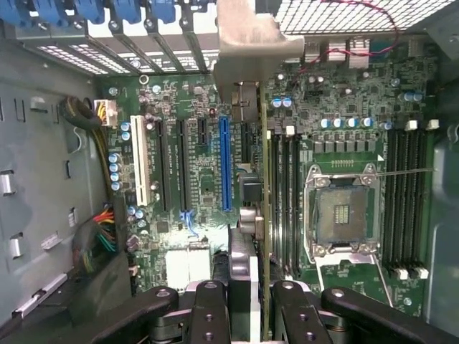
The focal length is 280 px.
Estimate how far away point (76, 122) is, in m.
0.21
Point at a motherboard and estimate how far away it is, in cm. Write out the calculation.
Location: (348, 164)
Opposite edges: (126, 210), (431, 178)
Apparent size = √((431 - 126)² + (210 - 178)²) = 307 px
Real size ≈ 30.6 cm
Distance from the camera = focal length · real size / apparent size = 280 · 30.6 / 307 = 27.9 cm
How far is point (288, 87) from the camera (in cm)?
26.8
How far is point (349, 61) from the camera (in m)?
0.24
